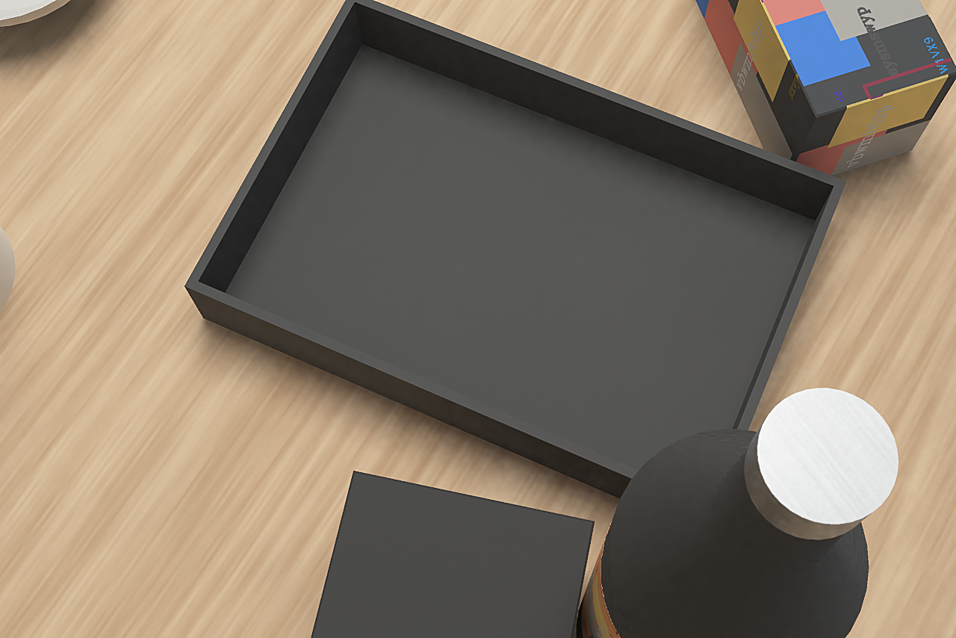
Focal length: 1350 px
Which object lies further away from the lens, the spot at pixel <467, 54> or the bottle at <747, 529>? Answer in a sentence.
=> Of the spot at pixel <467, 54> and the bottle at <747, 529>, the one with the larger depth is the spot at pixel <467, 54>.
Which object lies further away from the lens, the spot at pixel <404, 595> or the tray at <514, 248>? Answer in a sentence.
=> Of the spot at pixel <404, 595> and the tray at <514, 248>, the one with the larger depth is the tray at <514, 248>.
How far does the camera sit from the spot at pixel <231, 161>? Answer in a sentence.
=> The camera is separated from the spot at pixel <231, 161> by 0.652 m.
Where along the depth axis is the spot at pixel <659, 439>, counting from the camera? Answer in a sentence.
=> The depth of the spot at pixel <659, 439> is 0.598 m.
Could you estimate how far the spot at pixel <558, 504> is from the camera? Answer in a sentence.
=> The spot at pixel <558, 504> sits 0.591 m from the camera.
